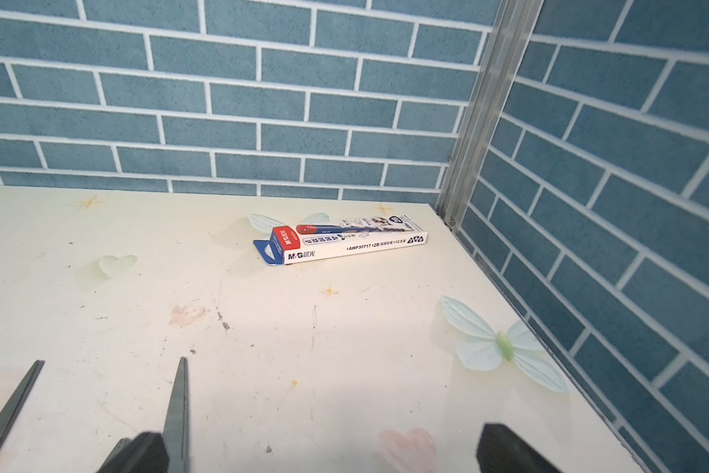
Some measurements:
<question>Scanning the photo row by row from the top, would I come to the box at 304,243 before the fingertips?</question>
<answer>yes</answer>
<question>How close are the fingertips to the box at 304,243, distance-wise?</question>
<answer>~10.4 inches</answer>
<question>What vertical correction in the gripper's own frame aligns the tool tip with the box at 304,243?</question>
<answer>2.5 inches down</answer>
